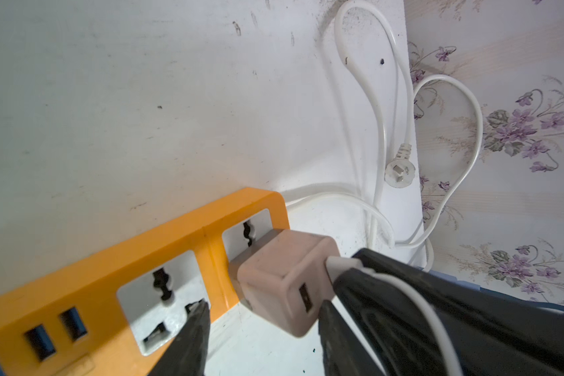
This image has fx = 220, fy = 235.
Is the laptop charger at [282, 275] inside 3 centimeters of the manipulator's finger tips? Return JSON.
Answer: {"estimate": true}
